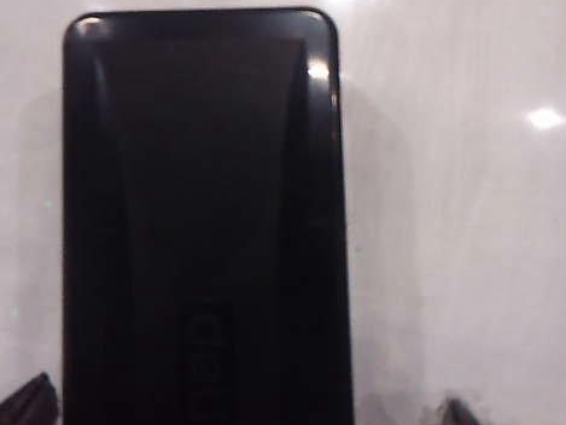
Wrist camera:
The camera depth at the spot at pixel (309, 364) is 4 inches.
Looking through the camera, the spot at pixel (311, 1) is about 5 inches away.
Looking through the camera, the spot at pixel (149, 114) is about 4 inches away.
As far as I can tell, the spot at pixel (325, 170) is 4 inches from the camera.
The spot at pixel (308, 251) is at a depth of 4 inches.
As far as I can tell, the spot at pixel (319, 52) is 4 inches from the camera.
The distance between the camera and the spot at pixel (351, 424) comes out to 4 inches.
Taking depth into account, the spot at pixel (309, 364) and the spot at pixel (311, 1) are 3 inches apart.
